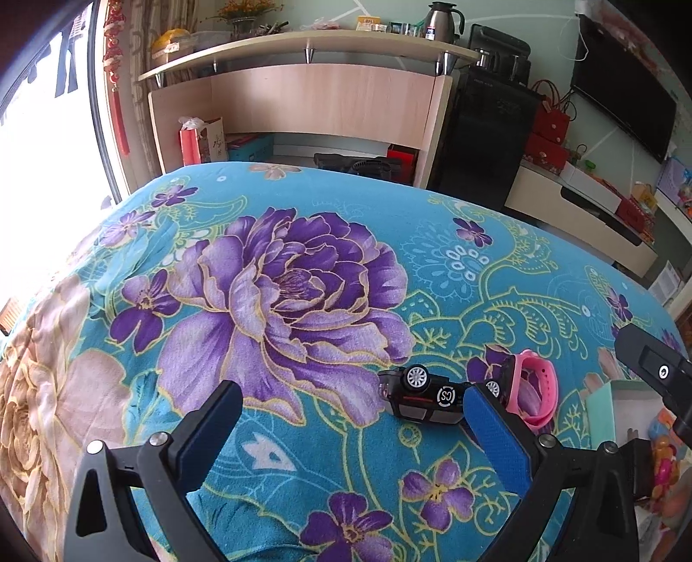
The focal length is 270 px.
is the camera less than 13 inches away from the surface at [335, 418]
yes

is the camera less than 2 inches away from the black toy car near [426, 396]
no

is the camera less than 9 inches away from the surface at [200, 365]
yes

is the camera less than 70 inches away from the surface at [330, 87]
yes

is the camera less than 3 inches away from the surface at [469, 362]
no

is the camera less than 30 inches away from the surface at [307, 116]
no

